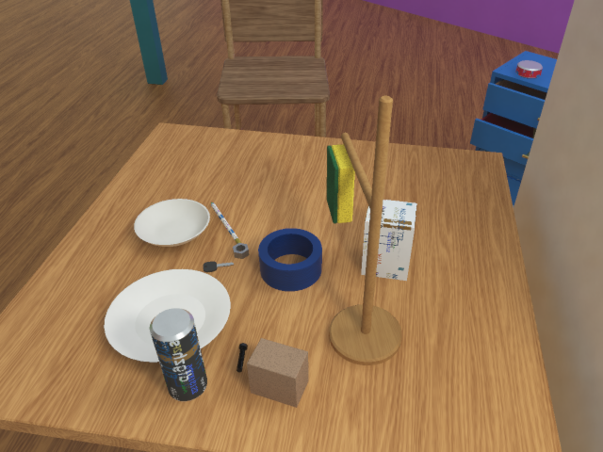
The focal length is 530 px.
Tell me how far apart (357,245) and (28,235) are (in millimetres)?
1672

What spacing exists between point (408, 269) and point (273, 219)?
0.289 m

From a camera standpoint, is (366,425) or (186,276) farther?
(186,276)

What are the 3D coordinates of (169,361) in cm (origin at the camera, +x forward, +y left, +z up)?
(66.3, 16.2, -16.6)

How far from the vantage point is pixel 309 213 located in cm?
103.8

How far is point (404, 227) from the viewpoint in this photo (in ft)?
2.682

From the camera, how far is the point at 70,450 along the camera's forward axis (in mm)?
1452

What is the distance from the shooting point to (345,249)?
954mm

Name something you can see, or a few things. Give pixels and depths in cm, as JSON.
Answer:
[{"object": "plate", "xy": [159, 297], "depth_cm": 86.8}, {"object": "box", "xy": [278, 372], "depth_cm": 67.5}, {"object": "bowl", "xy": [171, 222], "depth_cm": 101.6}]

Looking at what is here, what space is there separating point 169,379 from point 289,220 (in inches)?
16.34

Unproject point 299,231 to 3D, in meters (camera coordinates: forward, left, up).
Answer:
(0.921, 0.004, -0.009)

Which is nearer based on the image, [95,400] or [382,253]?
[95,400]

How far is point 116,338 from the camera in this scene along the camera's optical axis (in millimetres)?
788

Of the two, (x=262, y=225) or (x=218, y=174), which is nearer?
(x=262, y=225)

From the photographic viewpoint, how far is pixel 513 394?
2.345 ft

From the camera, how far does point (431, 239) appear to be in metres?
0.969

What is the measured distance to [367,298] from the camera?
737 mm

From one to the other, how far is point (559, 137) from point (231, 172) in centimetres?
66.8
